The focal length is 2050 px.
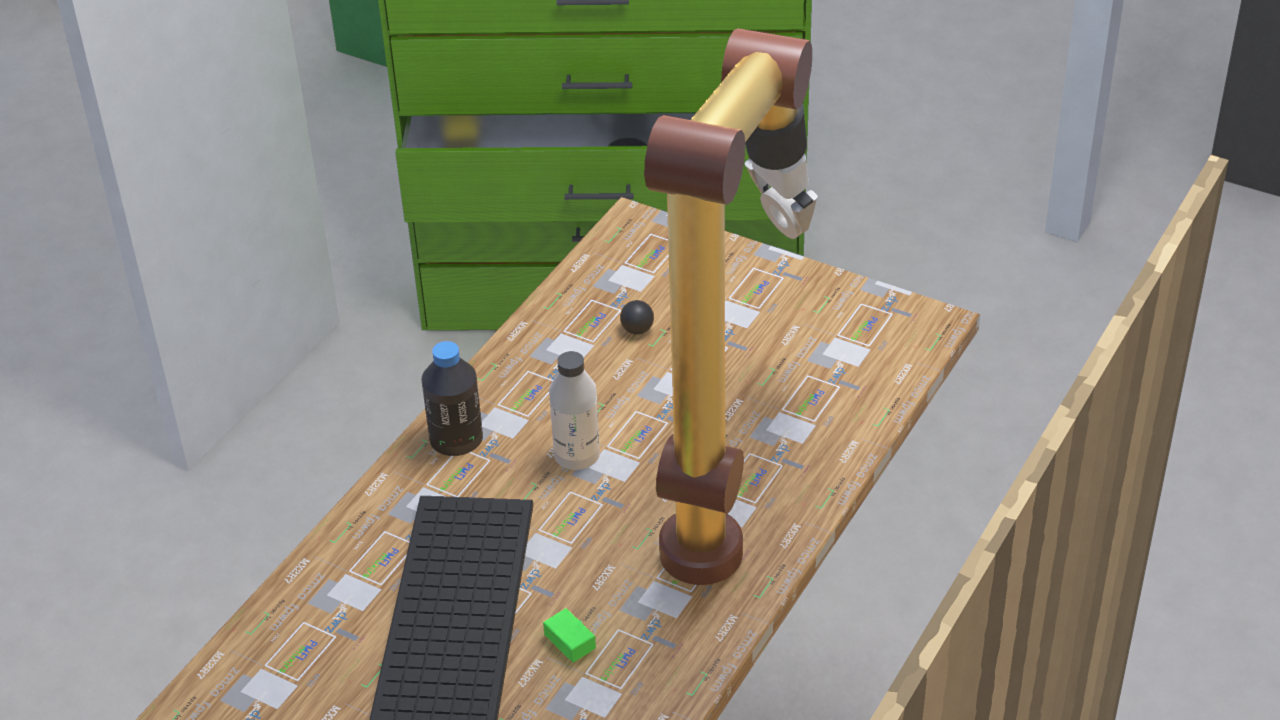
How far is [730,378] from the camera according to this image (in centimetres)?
248.4

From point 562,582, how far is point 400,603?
17.8cm

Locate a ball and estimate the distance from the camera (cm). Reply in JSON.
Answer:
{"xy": [637, 317], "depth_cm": 252.0}

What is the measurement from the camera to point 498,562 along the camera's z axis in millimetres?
2251

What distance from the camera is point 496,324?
3971 millimetres

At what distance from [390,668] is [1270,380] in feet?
7.337

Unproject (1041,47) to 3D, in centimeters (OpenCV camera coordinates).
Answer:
(91.8, -71.4, 467.8)

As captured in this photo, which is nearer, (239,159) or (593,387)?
(593,387)

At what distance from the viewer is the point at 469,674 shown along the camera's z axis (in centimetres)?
213.0

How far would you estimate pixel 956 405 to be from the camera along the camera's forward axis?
149.61 inches

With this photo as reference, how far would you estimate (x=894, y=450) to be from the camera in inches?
94.88

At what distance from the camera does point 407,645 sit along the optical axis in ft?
7.092

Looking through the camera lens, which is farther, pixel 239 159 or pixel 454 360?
pixel 239 159

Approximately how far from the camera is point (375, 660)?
217.0 centimetres

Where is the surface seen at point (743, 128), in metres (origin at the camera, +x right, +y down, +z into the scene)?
(0.098, -0.220, 1.945)

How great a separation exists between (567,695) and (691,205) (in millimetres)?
554

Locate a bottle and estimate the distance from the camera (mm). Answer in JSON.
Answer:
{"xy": [451, 402], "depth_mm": 2340}

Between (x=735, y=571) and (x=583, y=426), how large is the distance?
0.808 feet

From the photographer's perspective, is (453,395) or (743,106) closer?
(743,106)
